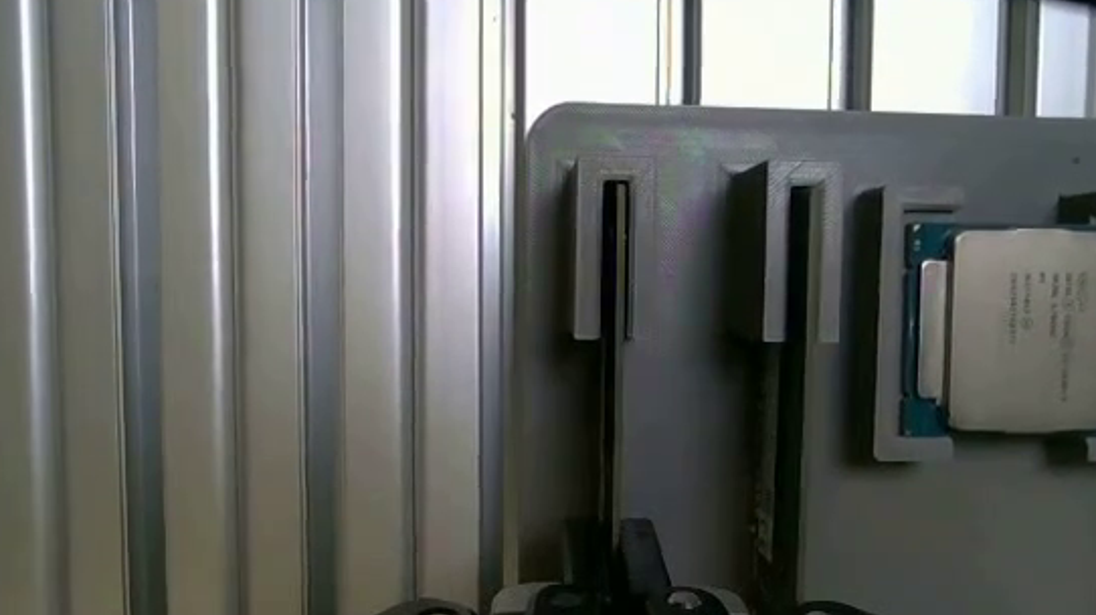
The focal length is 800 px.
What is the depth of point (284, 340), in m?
0.178
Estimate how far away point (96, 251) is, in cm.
17.5
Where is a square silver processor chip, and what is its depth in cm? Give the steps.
Location: (1036, 334)
Opposite edges: (1032, 431), (1040, 229)
Size in the image = √((1040 − 1032)² + (431 − 229)²) = 202 px
True size ≈ 4.2 cm
Distance from the camera = focal length × true size / size in the image = 800 × 4.2 / 202 = 16.6 cm
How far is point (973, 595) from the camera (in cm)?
18.1
